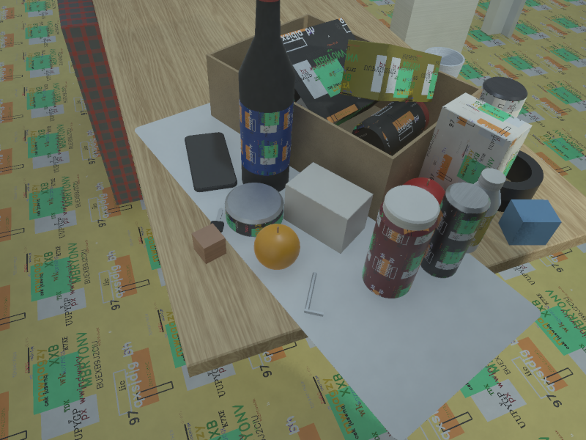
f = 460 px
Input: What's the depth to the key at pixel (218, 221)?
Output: The depth is 669 mm.
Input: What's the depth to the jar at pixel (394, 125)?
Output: It's roughly 740 mm from the lens.
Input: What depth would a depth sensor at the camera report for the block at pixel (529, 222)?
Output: It's 639 mm away.
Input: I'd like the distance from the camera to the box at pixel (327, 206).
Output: Approximately 608 mm.
